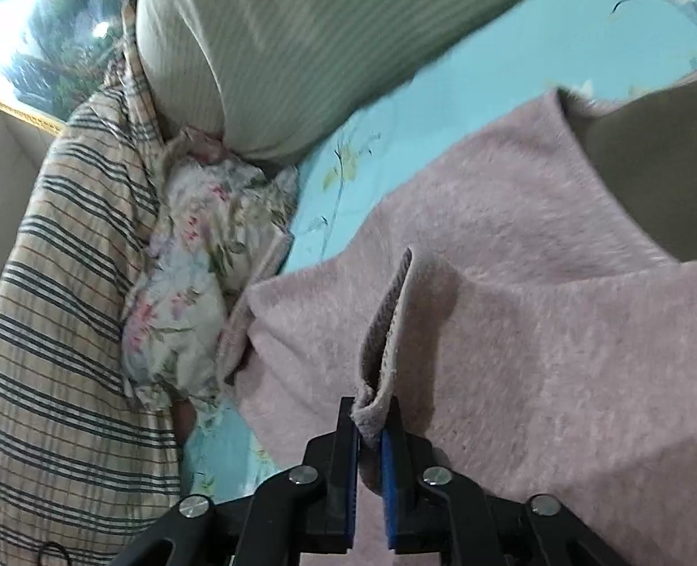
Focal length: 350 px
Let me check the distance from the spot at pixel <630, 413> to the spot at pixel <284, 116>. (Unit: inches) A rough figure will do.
Approx. 19 inches

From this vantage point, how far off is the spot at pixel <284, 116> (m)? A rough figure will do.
Approx. 0.44 metres

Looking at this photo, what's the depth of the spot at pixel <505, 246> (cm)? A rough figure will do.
Approx. 13 centimetres

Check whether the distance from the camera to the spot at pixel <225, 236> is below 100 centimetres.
Yes

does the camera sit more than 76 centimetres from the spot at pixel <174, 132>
No

